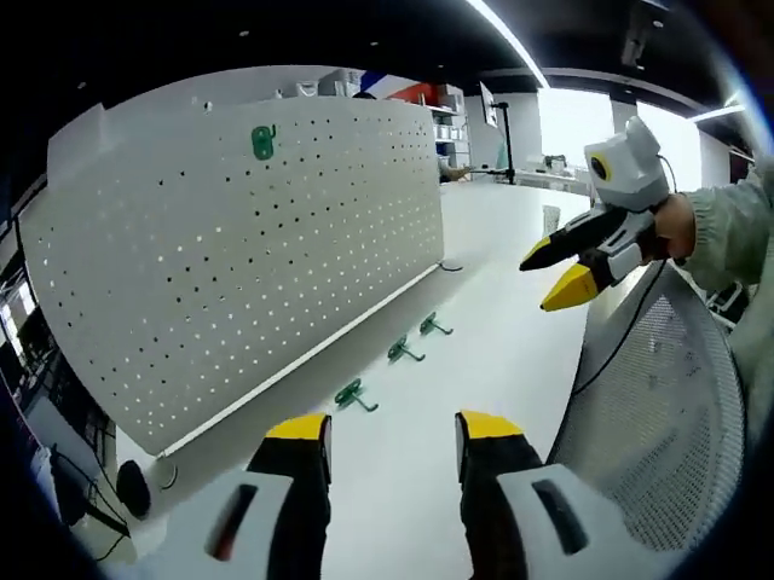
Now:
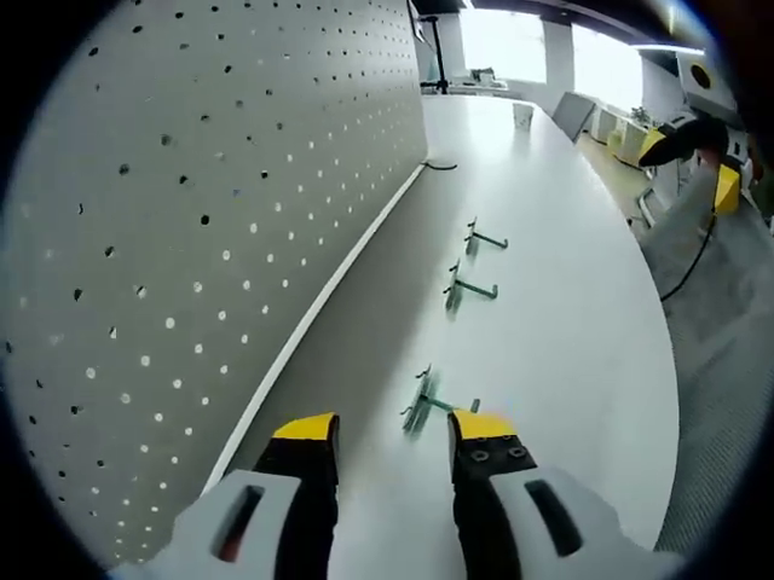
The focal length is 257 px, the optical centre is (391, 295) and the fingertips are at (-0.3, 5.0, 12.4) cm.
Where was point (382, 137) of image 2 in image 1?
[397, 234]
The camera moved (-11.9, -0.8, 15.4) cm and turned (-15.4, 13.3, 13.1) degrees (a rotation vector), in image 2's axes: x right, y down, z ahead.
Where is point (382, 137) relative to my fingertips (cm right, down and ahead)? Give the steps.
Match in image 1: (397, 234)
Lens distortion: large, but it has little effect on this depth
With the camera's turn undone = (397, 234) rotated by (15.4, -13.3, -13.1) degrees = (309, 159)
Parallax in x = 309 - 382 = -73 px
Pixels from centre = 309 - 391 = -82 px
Depth = (focal length · move right - pixels from centre · move ahead) / parallax = (257 · (-11.9) - (-82) · 15.4) / (-73) = (-3058.3 - (-1262.8)) / (-73) = -1795.5 / (-73) = 24.6 cm
Right of the camera ≈ -0.9 cm
Down from the camera ≈ -17.5 cm
Offset = (right, down, depth) - fingertips = (-0.9, -17.5, 24.6) - (-0.3, 5.0, 12.4) = (-0.6, -22.5, 12.2) cm
Is that point where the fingertips would close? no
